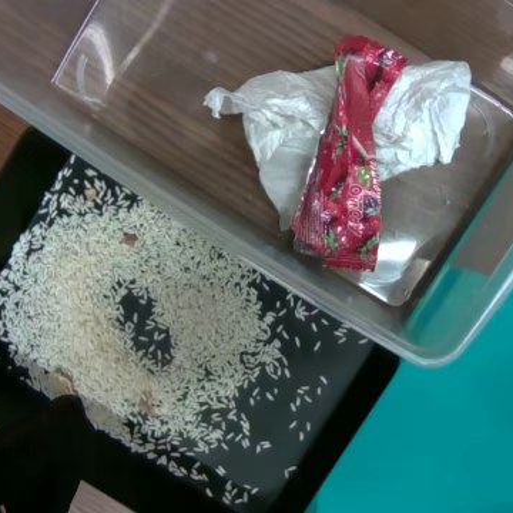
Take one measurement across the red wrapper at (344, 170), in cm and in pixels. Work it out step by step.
Physical size ≈ 13.1 cm
Opposite edges: (331, 265), (364, 38)
Apparent size = √((364 − 331)² + (265 − 38)²) = 229 px
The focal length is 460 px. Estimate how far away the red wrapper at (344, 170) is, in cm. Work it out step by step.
Depth = focal length × physical size ÷ apparent size = 460 × 13.1 ÷ 229 = 26.3 cm
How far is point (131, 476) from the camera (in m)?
0.315
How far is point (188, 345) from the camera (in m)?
0.320
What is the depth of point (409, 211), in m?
0.317
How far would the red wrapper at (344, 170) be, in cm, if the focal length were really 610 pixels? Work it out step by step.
Depth = focal length × physical size ÷ apparent size = 610 × 13.1 ÷ 229 = 34.9 cm
